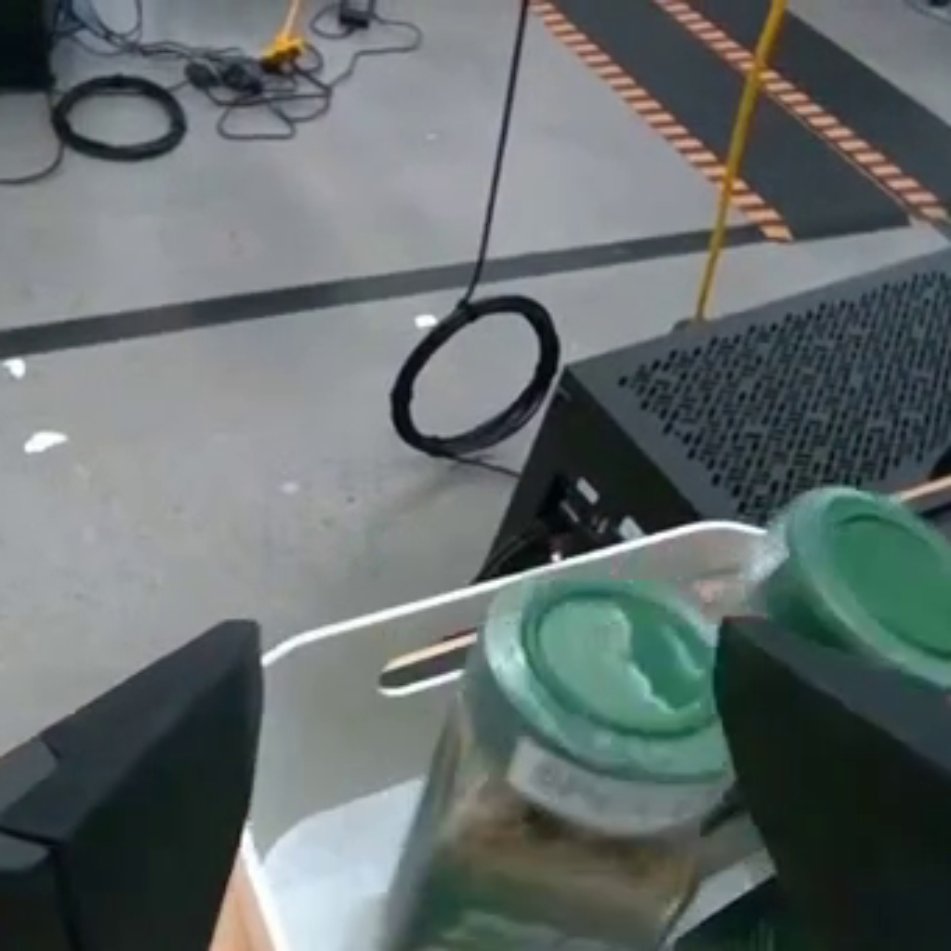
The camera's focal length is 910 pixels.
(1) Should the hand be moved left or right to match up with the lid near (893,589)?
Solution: Right
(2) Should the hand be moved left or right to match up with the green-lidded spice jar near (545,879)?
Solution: Right
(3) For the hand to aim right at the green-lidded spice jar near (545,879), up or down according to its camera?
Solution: Down
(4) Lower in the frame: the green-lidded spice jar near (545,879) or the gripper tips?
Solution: The green-lidded spice jar near (545,879)
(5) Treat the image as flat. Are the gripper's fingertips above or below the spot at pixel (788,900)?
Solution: Above
